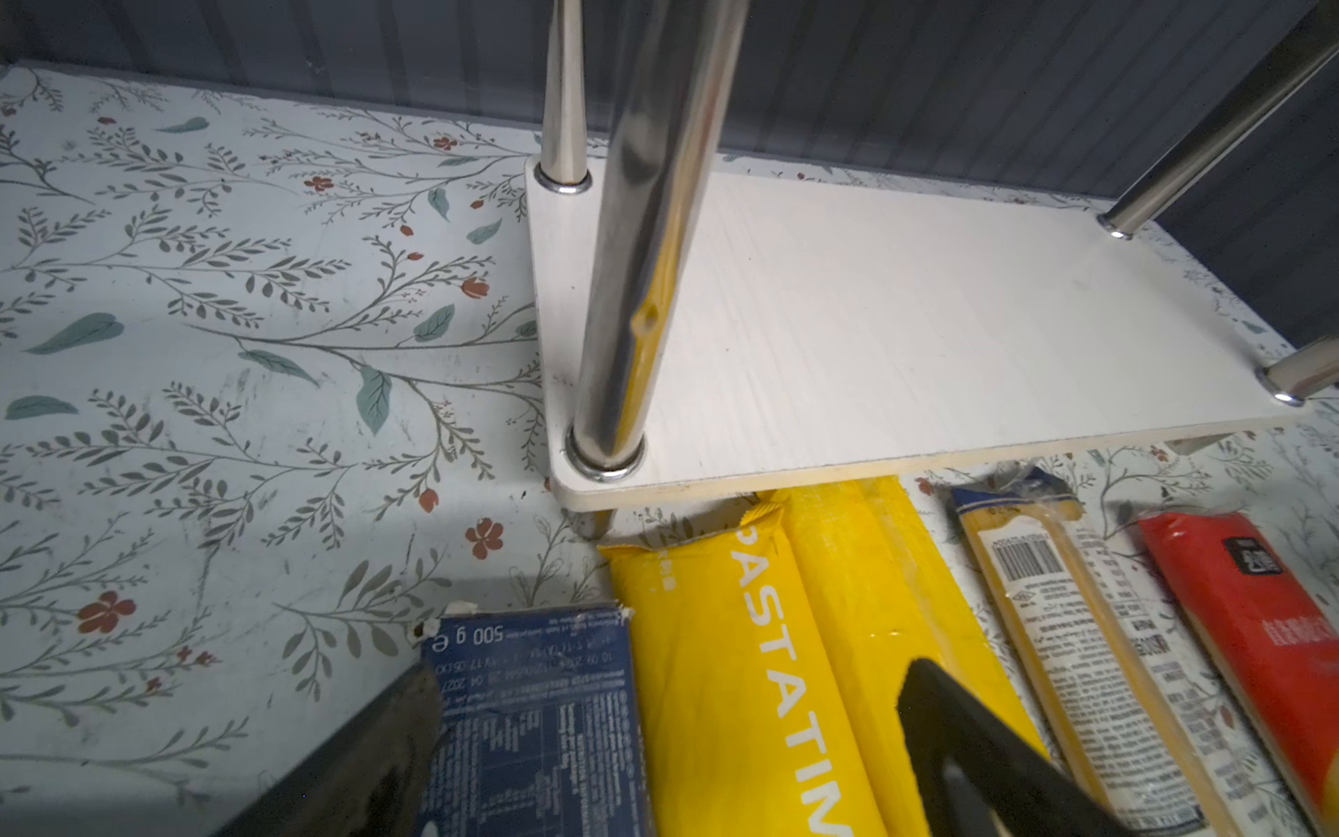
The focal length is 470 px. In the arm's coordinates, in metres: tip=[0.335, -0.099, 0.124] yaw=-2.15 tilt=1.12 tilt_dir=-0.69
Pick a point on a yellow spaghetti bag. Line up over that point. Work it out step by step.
Yellow spaghetti bag: pixel (886, 597)
Going straight down, the gripper lands at: (619, 725)
Error right in the image: about 0.117 m
Error up in the image: about 0.048 m
Image right, in the arm's axes = (cos(yaw), sin(yaw)) = (cos(-2.15), sin(-2.15)) = (-0.547, -0.837)
Image up, in the arm's axes = (-sin(yaw), cos(yaw)) = (0.837, -0.547)
Move = error right * image right + error up * image up = 0.117 * (-0.547, -0.837) + 0.048 * (0.837, -0.547) = (-0.024, -0.124) m
Goal = tip + move = (0.335, -0.099) + (-0.024, -0.124) = (0.311, -0.223) m
Distance to move = sqrt((-0.024)^2 + (-0.124)^2) = 0.126 m
Already lined up (within 0.02 m)? 0.126 >= 0.02, so no
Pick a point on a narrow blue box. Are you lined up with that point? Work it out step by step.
Narrow blue box: pixel (537, 759)
Going straight down, the gripper lands at: (619, 725)
Error right in the image: about -0.025 m
Error up in the image: about -0.009 m
Image right, in the arm's axes = (cos(yaw), sin(yaw)) = (cos(-2.15), sin(-2.15)) = (-0.547, -0.837)
Image up, in the arm's axes = (-sin(yaw), cos(yaw)) = (0.837, -0.547)
Move = error right * image right + error up * image up = -0.025 * (-0.547, -0.837) + (-0.009) * (0.837, -0.547) = (0.006, 0.026) m
Goal = tip + move = (0.335, -0.099) + (0.006, 0.026) = (0.341, -0.073) m
Distance to move = sqrt(0.006^2 + 0.026^2) = 0.027 m
Lined up (within 0.02 m)? 0.027 >= 0.02, so no
